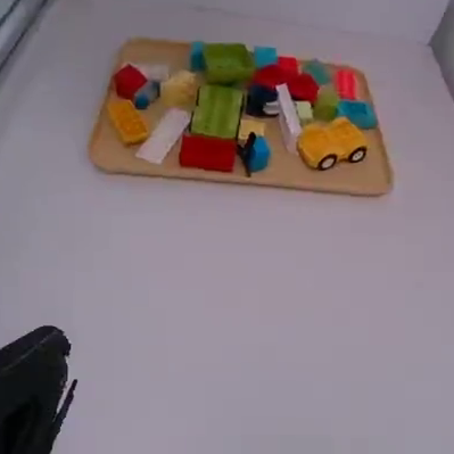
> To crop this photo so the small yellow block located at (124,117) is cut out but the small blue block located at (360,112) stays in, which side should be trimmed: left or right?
left
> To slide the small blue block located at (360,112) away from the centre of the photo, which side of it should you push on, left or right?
left
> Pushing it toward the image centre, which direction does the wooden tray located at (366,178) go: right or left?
left
